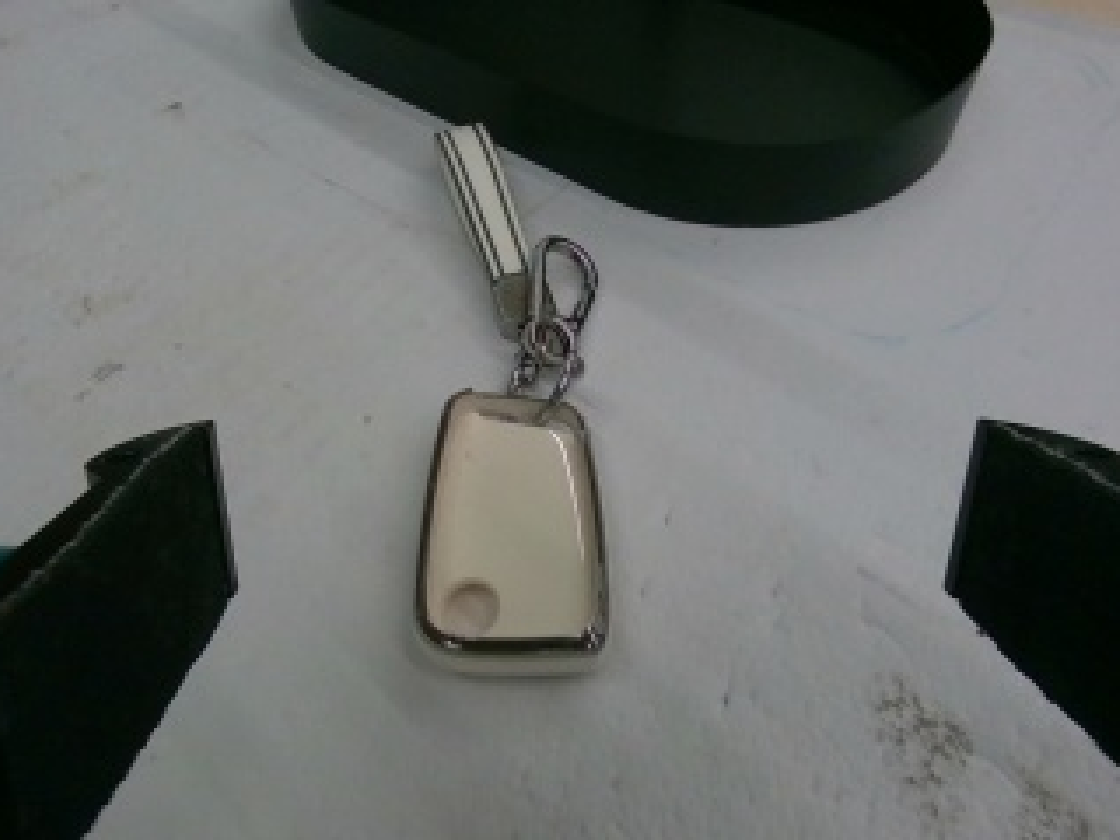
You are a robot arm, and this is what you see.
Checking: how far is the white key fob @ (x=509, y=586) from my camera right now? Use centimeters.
Roughly 16.1 cm.

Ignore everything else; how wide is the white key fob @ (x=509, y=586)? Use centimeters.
Roughly 3.8 cm.

